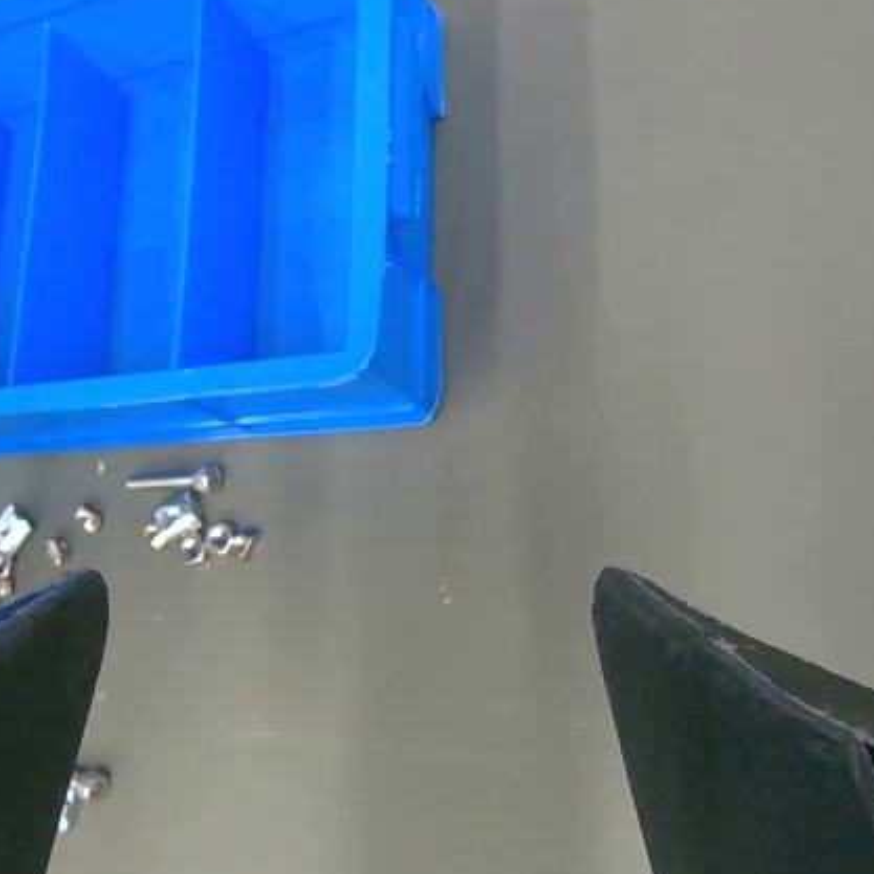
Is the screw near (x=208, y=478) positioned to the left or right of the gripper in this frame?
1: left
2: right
1: left

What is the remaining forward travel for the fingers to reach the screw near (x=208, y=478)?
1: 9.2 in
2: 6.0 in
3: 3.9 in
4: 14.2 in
2: 6.0 in

